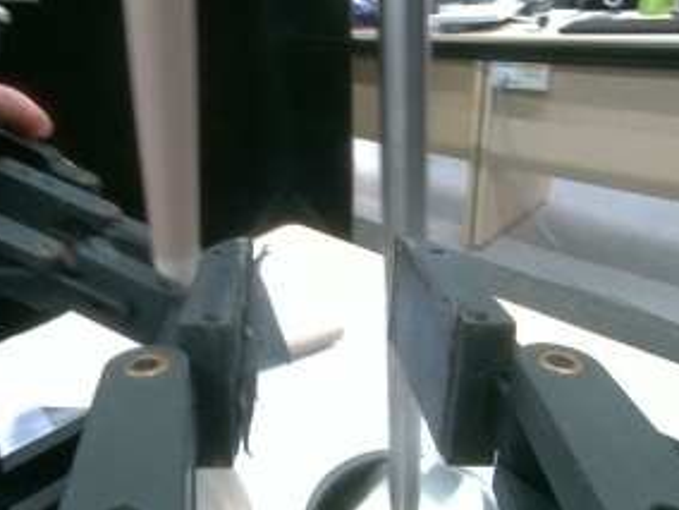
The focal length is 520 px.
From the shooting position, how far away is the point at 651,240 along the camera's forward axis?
196.2cm

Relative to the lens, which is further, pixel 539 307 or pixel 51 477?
pixel 539 307

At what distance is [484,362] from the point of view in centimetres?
7.4

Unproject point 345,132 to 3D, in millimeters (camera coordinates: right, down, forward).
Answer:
(13, -352, 1507)

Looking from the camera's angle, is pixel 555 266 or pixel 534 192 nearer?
pixel 555 266

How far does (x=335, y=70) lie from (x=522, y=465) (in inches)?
56.66

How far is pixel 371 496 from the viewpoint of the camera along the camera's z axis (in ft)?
1.178

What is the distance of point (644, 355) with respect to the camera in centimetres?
51.0

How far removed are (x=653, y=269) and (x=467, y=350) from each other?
199.4 cm

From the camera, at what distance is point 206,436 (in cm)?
7.6

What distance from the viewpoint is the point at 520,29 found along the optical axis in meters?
1.633

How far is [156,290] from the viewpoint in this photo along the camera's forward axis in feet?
0.472

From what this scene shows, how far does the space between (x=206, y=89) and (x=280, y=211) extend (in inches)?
16.42

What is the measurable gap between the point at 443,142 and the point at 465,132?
0.092m

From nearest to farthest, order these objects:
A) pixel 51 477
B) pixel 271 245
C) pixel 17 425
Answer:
pixel 51 477
pixel 17 425
pixel 271 245

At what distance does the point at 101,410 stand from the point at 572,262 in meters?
1.975

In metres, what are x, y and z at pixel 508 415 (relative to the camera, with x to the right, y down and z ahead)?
(0.022, 0.021, 0.072)

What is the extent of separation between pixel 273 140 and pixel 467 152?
2.402 ft

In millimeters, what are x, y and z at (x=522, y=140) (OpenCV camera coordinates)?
(561, -358, 1684)

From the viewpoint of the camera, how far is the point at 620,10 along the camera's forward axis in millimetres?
1885

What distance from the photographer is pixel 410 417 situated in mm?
278

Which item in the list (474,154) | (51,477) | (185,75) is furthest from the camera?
(474,154)
